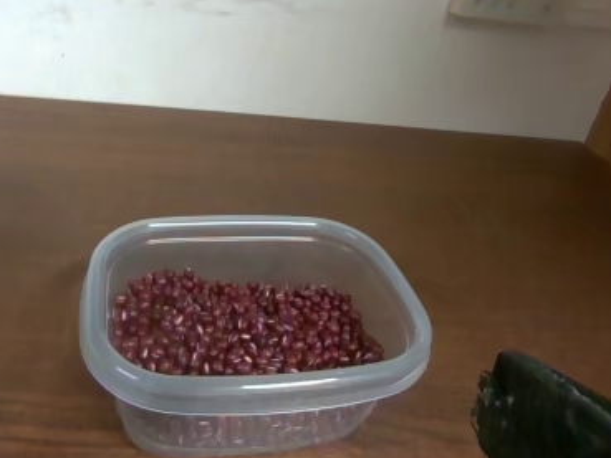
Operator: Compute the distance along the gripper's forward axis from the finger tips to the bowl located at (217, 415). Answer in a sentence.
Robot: Only counting the approach direction, the bowl located at (217, 415) is forward of the fingertip plane by 8.2 centimetres.
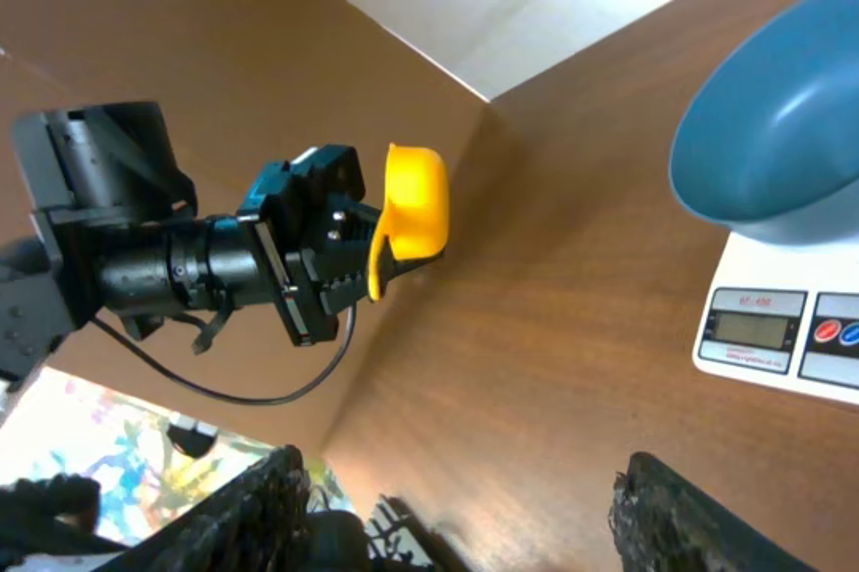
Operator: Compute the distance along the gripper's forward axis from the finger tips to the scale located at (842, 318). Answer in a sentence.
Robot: Only counting the approach direction, the scale located at (842, 318) is forward of the fingertip plane by 19.8 centimetres.
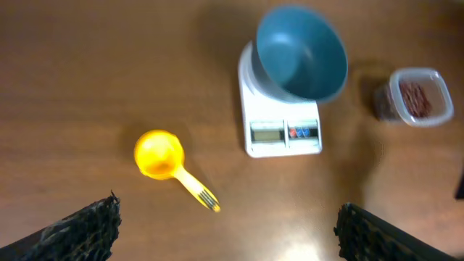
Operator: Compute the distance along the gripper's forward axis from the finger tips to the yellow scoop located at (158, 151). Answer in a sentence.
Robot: Only counting the approach direction, the yellow scoop located at (158, 151) is forward of the fingertip plane by 22.9 centimetres.
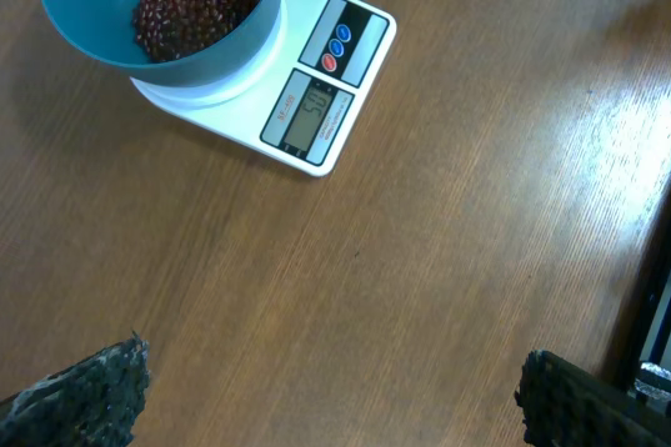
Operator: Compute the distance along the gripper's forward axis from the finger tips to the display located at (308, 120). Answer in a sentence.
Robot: Only counting the approach direction, the display located at (308, 120) is forward of the fingertip plane by 26.3 centimetres.
